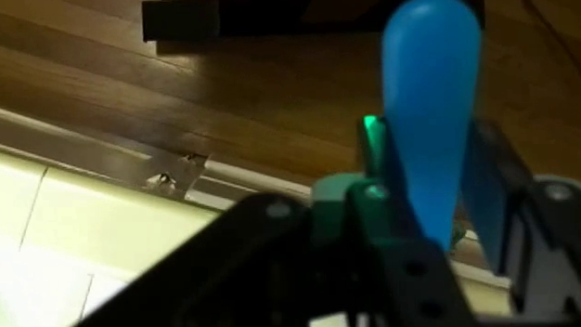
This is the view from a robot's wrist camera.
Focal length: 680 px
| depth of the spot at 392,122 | 0.16 meters |
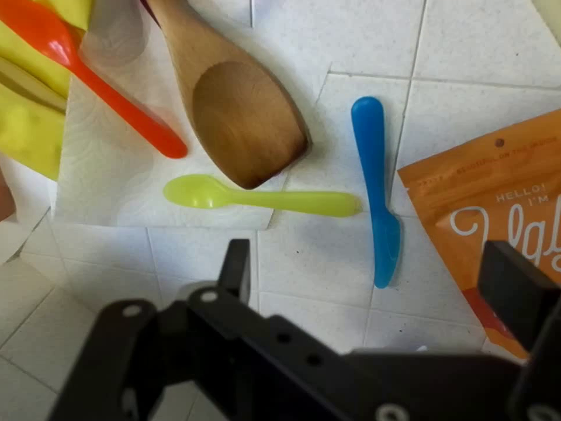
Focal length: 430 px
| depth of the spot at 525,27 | 0.25 meters |
